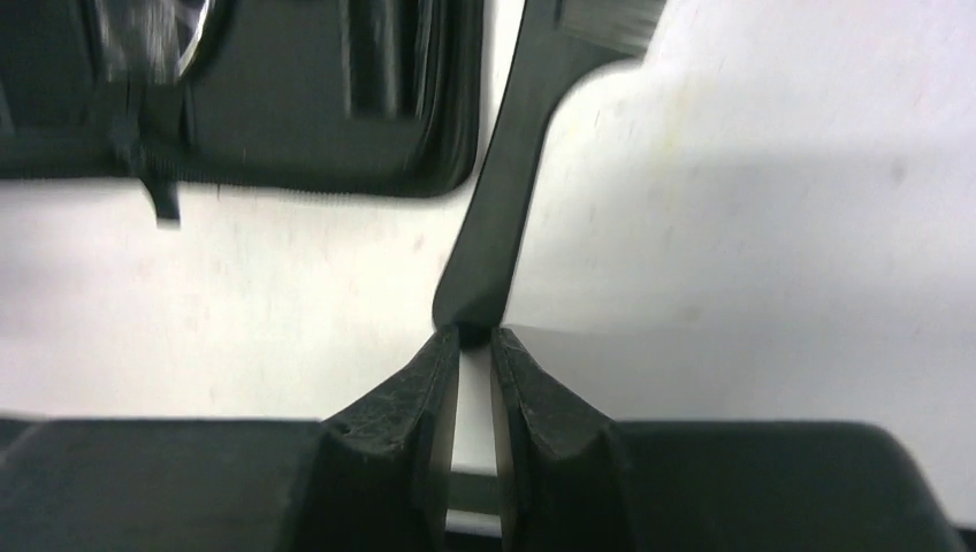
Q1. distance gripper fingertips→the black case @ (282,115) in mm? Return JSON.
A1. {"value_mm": 85}

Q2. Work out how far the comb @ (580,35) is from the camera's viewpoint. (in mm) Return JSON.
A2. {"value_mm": 125}

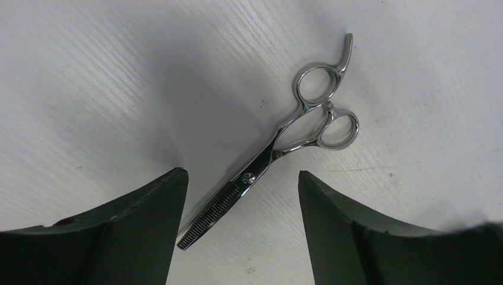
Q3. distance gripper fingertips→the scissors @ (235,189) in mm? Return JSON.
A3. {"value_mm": 19}

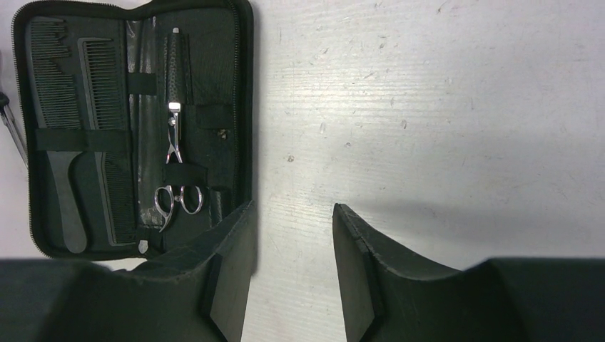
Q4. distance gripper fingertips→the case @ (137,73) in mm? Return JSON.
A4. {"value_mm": 199}

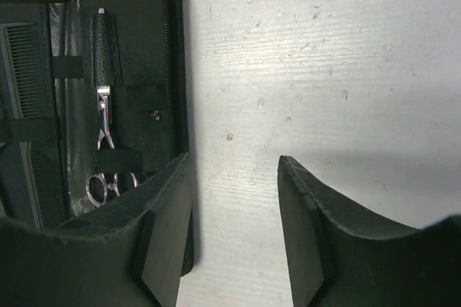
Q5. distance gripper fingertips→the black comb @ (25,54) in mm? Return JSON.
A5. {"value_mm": 220}

